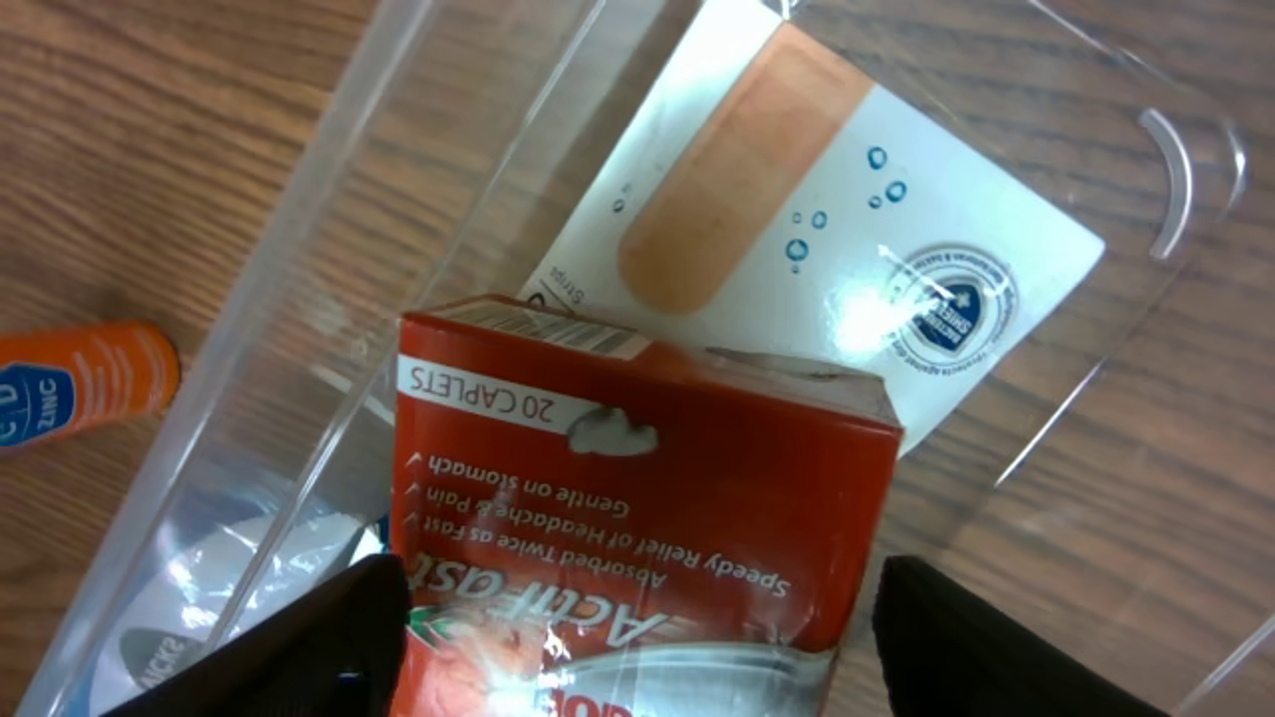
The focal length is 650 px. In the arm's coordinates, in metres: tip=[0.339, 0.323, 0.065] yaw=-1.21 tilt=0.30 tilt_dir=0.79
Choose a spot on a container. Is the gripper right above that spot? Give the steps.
Container: at (1082, 524)
Where the gripper would land: (633, 583)
Offset right in the picture: about 0.099 m
Offset up in the picture: about -0.014 m (measured in the arm's xy plane; from this camera angle, the point appears above the landing spot)
Picture right, in the arm's axes = (cos(yaw), sin(yaw)) = (cos(-1.21), sin(-1.21)) = (0.353, -0.936)
Picture up, in the arm's axes = (-sin(yaw), cos(yaw)) = (0.936, 0.353)
Move = offset right * picture right + offset up * picture up = 0.099 * (0.353, -0.936) + (-0.014) * (0.936, 0.353) = (0.022, -0.098) m
Goal = tip + move = (0.339, 0.323) + (0.022, -0.098) = (0.361, 0.225) m
Distance to move = sqrt(0.022^2 + (-0.098)^2) = 0.100 m
Lined up (within 0.02 m)? 0.100 >= 0.02, so no
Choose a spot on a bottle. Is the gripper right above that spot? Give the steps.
Bottle: at (86, 377)
Where the gripper would land: (633, 583)
Offset right in the picture: about -0.143 m
Offset up in the picture: about 0.020 m
Picture right, in the arm's axes = (cos(yaw), sin(yaw)) = (cos(-1.21), sin(-1.21)) = (0.353, -0.936)
Picture up, in the arm's axes = (-sin(yaw), cos(yaw)) = (0.936, 0.353)
Move = offset right * picture right + offset up * picture up = -0.143 * (0.353, -0.936) + 0.020 * (0.936, 0.353) = (-0.032, 0.141) m
Goal = tip + move = (0.339, 0.323) + (-0.032, 0.141) = (0.307, 0.464) m
Distance to move = sqrt((-0.032)^2 + 0.141^2) = 0.145 m
Lined up (within 0.02 m)? 0.145 >= 0.02, so no
